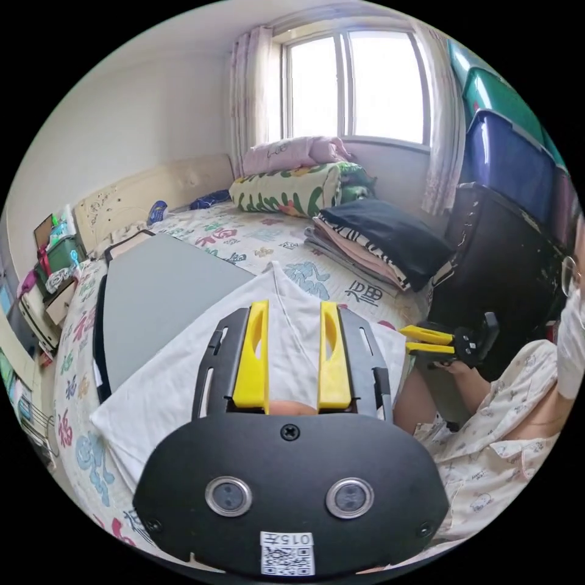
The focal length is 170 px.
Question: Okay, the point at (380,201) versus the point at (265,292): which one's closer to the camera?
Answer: point at (265,292)

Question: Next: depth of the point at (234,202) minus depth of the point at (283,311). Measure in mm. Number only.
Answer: 982

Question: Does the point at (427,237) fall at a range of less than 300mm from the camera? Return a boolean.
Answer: false

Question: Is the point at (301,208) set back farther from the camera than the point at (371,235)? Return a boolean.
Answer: true

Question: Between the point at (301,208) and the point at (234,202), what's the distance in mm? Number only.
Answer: 787

